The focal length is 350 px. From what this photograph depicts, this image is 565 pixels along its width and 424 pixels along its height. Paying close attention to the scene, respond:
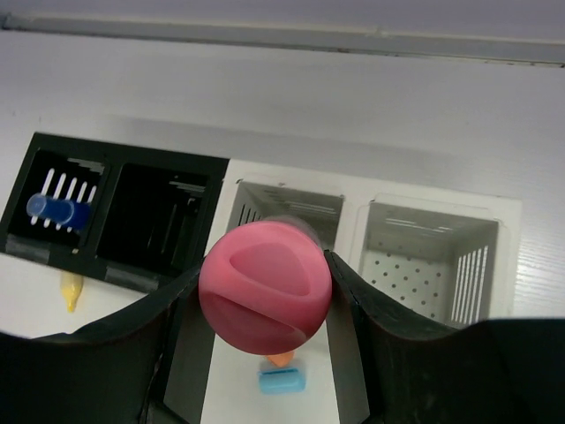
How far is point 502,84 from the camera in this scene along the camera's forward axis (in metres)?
0.35

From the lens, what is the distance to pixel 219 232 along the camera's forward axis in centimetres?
23.8

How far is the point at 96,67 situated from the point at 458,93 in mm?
465

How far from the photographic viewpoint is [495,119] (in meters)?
0.34

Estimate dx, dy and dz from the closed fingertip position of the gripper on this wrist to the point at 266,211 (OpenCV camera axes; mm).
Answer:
(-10, -22, 146)

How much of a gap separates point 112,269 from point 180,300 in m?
0.18

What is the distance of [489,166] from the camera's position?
13.20 inches

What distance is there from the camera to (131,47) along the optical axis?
0.48 metres

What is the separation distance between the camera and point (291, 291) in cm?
10.7

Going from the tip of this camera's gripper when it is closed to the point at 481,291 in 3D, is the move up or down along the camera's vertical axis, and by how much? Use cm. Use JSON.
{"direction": "down", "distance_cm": 2.6}

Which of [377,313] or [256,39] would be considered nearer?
[377,313]

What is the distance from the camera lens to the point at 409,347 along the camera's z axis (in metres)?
0.05

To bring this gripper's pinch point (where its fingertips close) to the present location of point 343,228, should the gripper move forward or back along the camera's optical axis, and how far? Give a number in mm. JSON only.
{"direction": "forward", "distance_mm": 71}

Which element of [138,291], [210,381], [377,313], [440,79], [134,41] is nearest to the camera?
[377,313]

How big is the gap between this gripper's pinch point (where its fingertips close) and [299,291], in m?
0.04

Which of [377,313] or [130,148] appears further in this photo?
[130,148]

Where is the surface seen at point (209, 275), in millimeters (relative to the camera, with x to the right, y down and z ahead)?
(-23, 19, 108)

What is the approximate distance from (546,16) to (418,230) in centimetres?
26.6

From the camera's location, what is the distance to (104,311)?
38.5 centimetres

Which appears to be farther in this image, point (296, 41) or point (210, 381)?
point (296, 41)

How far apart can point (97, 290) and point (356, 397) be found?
0.39m

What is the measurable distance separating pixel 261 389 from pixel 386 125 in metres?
0.29

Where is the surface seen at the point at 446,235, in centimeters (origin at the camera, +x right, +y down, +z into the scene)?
(11.9, 1.5, 25.4)

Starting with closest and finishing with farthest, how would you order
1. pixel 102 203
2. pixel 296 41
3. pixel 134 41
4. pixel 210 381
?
1. pixel 102 203
2. pixel 210 381
3. pixel 296 41
4. pixel 134 41

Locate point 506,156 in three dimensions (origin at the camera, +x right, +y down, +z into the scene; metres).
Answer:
(0.214, -0.056, 0.334)

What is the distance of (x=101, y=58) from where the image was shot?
19.00 inches

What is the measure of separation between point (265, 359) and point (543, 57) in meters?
0.42
